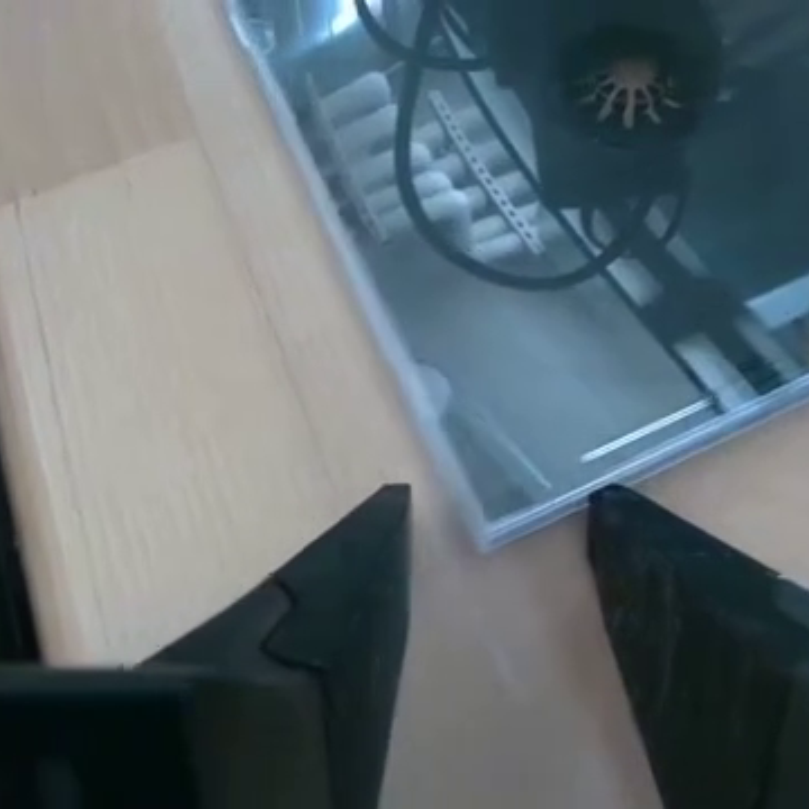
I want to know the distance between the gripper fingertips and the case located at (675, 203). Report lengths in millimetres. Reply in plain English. About 60 millimetres from the case located at (675, 203).
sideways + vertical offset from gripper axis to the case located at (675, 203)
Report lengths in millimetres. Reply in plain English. Go 27 millimetres to the right and 44 millimetres up.
